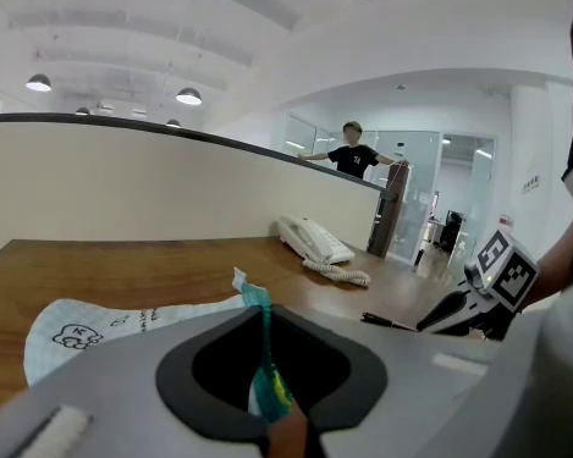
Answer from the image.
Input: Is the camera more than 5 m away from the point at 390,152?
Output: No.
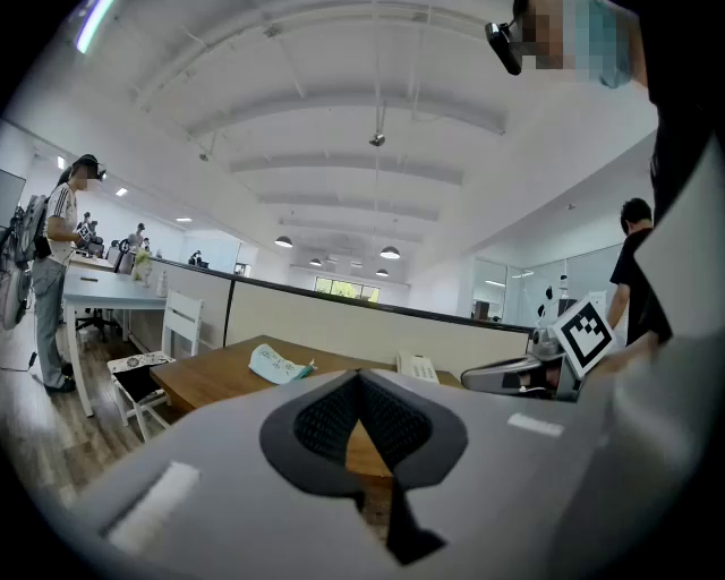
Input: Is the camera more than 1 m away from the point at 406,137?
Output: Yes.
